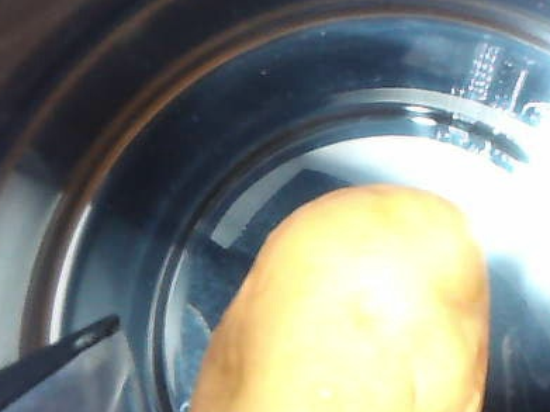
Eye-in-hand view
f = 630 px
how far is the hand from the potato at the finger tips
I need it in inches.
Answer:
Around 1 in.
